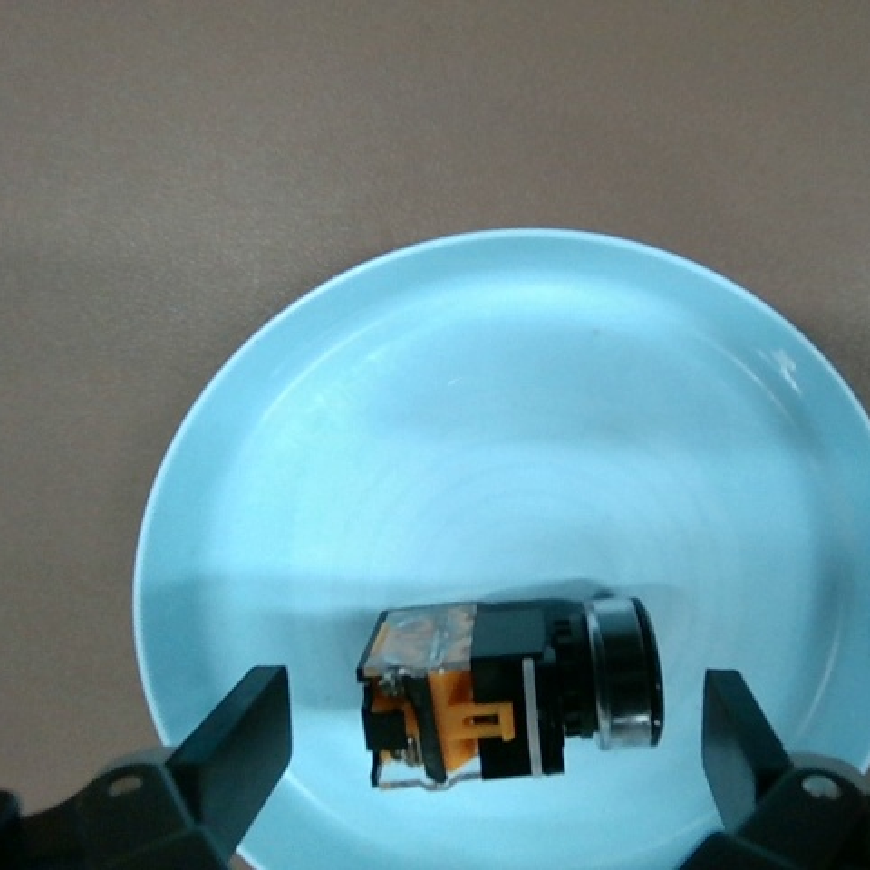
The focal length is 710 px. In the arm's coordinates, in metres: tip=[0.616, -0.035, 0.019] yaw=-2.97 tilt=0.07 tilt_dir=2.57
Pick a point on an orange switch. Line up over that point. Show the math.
Orange switch: pixel (508, 687)
Where the gripper would land: (496, 708)
Offset right in the image ≈ 0.003 m
Offset up in the image ≈ 0.010 m
Image right, in the arm's axes = (cos(yaw), sin(yaw)) = (cos(-2.97), sin(-2.97)) = (-0.985, -0.171)
Image up, in the arm's axes = (-sin(yaw), cos(yaw)) = (0.171, -0.985)
Move = offset right × image right + offset up × image up = 0.003 × (-0.985, -0.171) + 0.010 × (0.171, -0.985) = (-0.001, -0.010) m
Goal = tip + move = (0.616, -0.035) + (-0.001, -0.010) = (0.615, -0.045) m
Length of the move = √((-0.001)² + (-0.010)²) = 0.010 m
Lined up to begin with (within 0.02 m)? 0.010 < 0.02, so yes
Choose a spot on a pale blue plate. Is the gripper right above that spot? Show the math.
Pale blue plate: pixel (499, 363)
Where the gripper would land: (496, 708)
Offset right in the image ≈ 0.002 m
Offset up in the image ≈ 0.080 m
Image right, in the arm's axes = (cos(yaw), sin(yaw)) = (cos(-2.97), sin(-2.97)) = (-0.985, -0.171)
Image up, in the arm's axes = (-sin(yaw), cos(yaw)) = (0.171, -0.985)
Move = offset right × image right + offset up × image up = 0.002 × (-0.985, -0.171) + 0.080 × (0.171, -0.985) = (0.012, -0.079) m
Goal = tip + move = (0.616, -0.035) + (0.012, -0.079) = (0.628, -0.114) m
Length of the move = √(0.012² + (-0.079)²) = 0.080 m
Lined up (within 0.02 m)? 0.080 ≥ 0.02, so no
